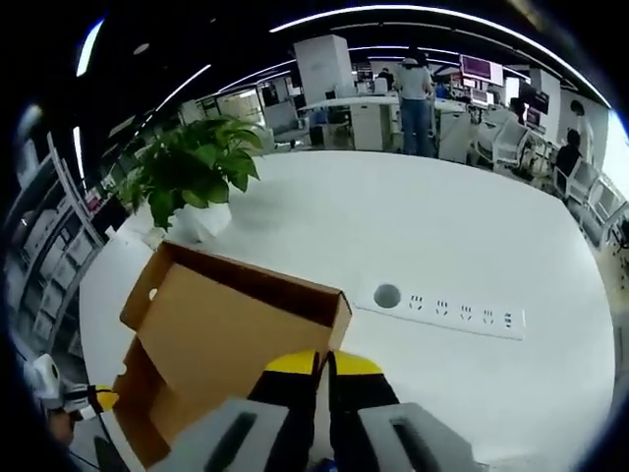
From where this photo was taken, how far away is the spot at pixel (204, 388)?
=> 13.9 centimetres
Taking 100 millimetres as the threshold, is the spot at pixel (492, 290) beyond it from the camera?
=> yes
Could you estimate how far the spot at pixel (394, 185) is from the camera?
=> 51.8 centimetres
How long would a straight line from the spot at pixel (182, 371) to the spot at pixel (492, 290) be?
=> 45.1 centimetres
